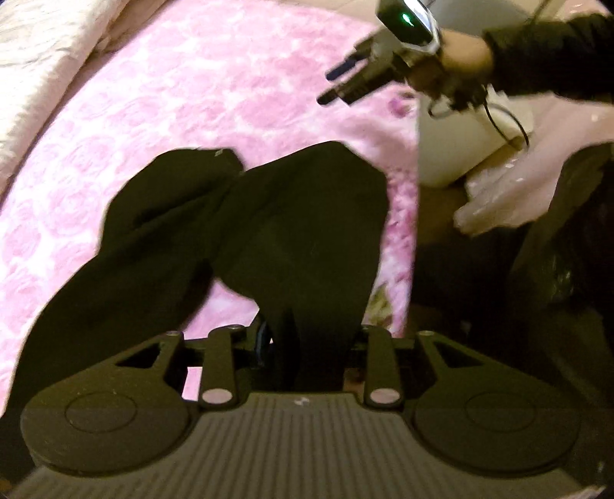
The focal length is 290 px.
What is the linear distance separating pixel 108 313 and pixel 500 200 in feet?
3.952

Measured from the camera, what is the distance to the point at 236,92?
0.541 m

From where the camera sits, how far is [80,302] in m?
0.318

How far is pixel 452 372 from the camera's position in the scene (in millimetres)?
66

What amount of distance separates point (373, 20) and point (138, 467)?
1096 mm

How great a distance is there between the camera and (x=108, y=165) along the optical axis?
1.437ft

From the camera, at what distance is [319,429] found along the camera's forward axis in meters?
0.052

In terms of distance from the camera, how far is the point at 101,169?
433 millimetres

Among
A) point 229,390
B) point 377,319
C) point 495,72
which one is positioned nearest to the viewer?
point 229,390

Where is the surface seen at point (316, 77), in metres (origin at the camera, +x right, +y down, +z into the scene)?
(0.035, -0.413, 0.593)

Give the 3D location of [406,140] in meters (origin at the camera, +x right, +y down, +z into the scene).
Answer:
(0.232, -0.243, 0.568)

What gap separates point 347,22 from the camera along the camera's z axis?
0.723 metres

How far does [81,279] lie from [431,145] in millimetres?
1170

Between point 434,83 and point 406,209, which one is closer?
point 434,83

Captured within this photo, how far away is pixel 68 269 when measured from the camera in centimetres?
35.7

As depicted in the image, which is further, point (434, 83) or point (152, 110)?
point (152, 110)

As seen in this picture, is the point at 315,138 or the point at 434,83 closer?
the point at 434,83

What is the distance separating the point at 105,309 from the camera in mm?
325

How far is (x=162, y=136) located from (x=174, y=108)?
8.1 centimetres

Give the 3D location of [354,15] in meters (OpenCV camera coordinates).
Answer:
(0.180, -0.792, 0.707)

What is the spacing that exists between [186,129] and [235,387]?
541 millimetres

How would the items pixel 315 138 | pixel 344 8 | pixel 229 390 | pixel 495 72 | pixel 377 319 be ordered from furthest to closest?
1. pixel 344 8
2. pixel 315 138
3. pixel 377 319
4. pixel 495 72
5. pixel 229 390

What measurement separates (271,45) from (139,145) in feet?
1.461
